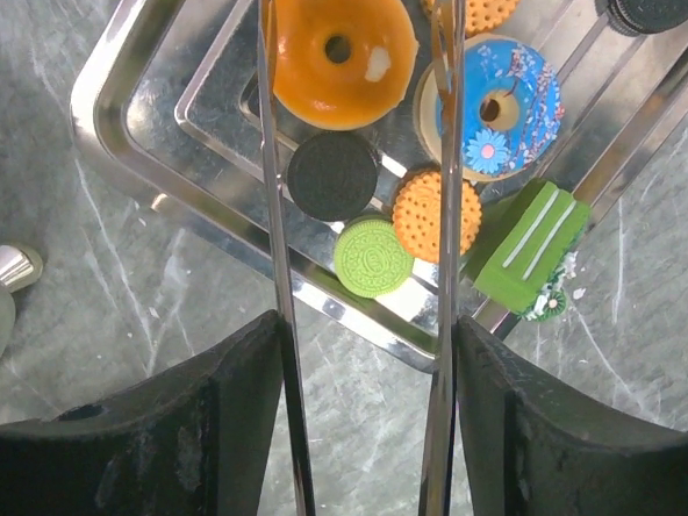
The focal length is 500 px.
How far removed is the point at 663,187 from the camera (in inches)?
10.72

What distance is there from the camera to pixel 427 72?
0.820 ft

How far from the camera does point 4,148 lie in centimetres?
26.7

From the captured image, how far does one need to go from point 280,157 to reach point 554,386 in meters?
0.207

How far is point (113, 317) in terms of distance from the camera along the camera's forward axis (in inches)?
11.55

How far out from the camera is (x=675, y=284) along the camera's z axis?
0.947ft

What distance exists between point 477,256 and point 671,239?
0.405 ft

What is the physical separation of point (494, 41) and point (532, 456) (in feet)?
0.684

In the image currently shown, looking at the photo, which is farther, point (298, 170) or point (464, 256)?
point (464, 256)

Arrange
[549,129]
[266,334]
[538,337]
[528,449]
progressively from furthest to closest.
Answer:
1. [538,337]
2. [549,129]
3. [266,334]
4. [528,449]

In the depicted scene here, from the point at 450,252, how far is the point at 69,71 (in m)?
0.218

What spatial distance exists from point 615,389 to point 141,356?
0.294 metres

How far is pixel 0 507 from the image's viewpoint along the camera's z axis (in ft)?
0.155

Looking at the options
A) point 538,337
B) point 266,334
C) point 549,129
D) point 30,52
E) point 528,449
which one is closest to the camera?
point 528,449

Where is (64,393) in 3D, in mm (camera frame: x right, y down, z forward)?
(-163, 79, 307)

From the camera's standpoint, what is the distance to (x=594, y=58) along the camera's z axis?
9.93 inches

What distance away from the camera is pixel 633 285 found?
289 mm

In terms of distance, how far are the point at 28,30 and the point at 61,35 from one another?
1.5 centimetres

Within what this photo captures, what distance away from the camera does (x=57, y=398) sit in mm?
308

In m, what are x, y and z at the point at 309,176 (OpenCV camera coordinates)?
(-0.017, -0.041, 0.256)

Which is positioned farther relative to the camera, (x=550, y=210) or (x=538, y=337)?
(x=538, y=337)

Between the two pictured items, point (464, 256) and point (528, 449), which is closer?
point (528, 449)

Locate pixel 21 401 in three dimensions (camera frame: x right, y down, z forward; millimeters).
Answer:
(-187, 84, 308)
